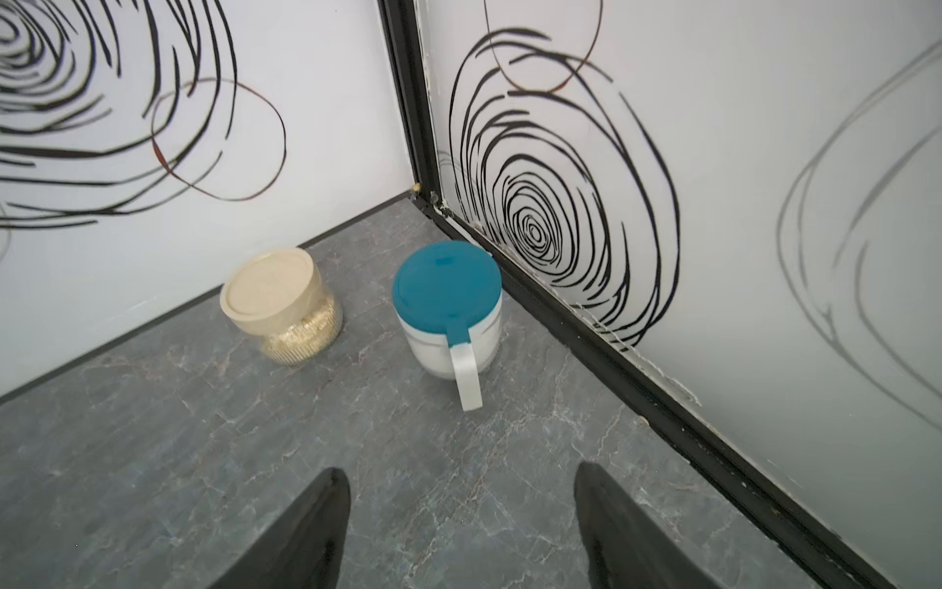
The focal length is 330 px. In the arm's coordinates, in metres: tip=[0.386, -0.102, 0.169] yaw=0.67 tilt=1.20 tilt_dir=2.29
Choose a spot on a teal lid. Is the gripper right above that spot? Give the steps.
Teal lid: pixel (448, 306)
Spot straight below the gripper: (489, 550)
Gap right in the image ≈ -0.016 m
Gap up in the image ≈ 0.125 m
Image right, in the arm's axes = (cos(yaw), sin(yaw)) = (cos(0.67), sin(0.67)) = (0.784, 0.621)
Image up, in the arm's axes = (-sin(yaw), cos(yaw)) = (-0.621, 0.784)
Move = gap right * image right + gap up * image up = -0.016 * (0.784, 0.621) + 0.125 * (-0.621, 0.784) = (-0.090, 0.088) m
Target = tip + move = (0.386, -0.102) + (-0.090, 0.088) = (0.296, -0.014) m
Length of the move = sqrt((-0.090)^2 + 0.088^2) = 0.126 m
Lined up (within 0.02 m)? 0.126 >= 0.02, so no
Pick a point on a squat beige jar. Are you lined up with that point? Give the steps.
Squat beige jar: pixel (280, 301)
Spot straight below the gripper: (489, 550)
Gap right in the image ≈ -0.155 m
Gap up in the image ≈ 0.150 m
Image right, in the arm's axes = (cos(yaw), sin(yaw)) = (cos(0.67), sin(0.67)) = (0.784, 0.621)
Image up, in the arm's axes = (-sin(yaw), cos(yaw)) = (-0.621, 0.784)
Move = gap right * image right + gap up * image up = -0.155 * (0.784, 0.621) + 0.150 * (-0.621, 0.784) = (-0.215, 0.021) m
Target = tip + move = (0.386, -0.102) + (-0.215, 0.021) = (0.171, -0.081) m
Length of the move = sqrt((-0.215)^2 + 0.021^2) = 0.216 m
Lined up (within 0.02 m)? 0.216 >= 0.02, so no
